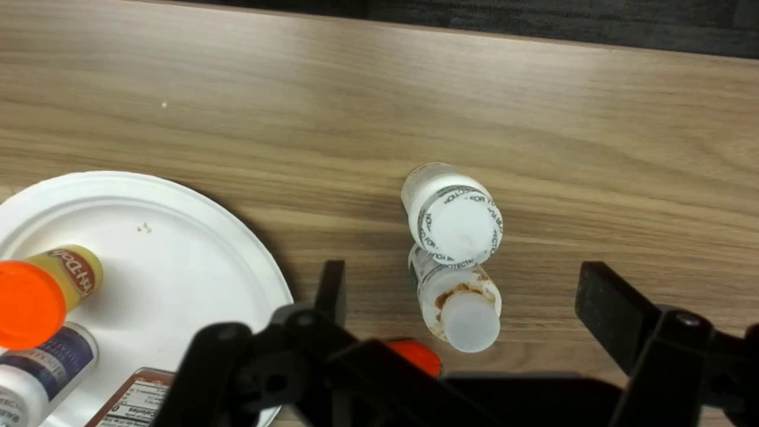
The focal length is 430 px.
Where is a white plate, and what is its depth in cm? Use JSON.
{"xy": [193, 276], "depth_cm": 29.5}
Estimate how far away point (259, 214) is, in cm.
28.8
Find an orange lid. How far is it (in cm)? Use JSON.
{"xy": [32, 303], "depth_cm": 24.0}
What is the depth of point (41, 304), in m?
0.240
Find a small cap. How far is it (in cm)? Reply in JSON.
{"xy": [470, 321], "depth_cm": 20.6}
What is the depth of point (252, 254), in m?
0.276
